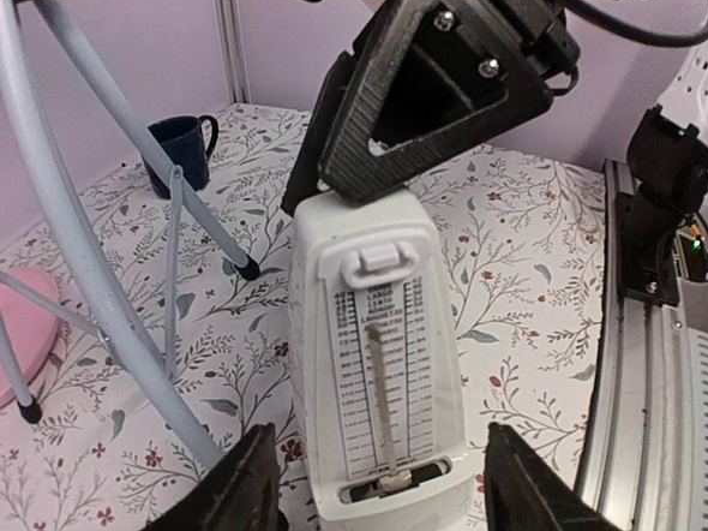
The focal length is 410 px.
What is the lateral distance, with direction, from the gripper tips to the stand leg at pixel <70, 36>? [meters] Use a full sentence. The left/right gap between the gripper fingers and the stand leg at pixel <70, 36> measures 0.154 m left.
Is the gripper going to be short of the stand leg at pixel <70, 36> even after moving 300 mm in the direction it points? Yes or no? No
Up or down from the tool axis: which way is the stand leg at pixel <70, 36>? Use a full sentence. For pointing at the stand leg at pixel <70, 36>, the required vertical shift in the gripper frame is up.
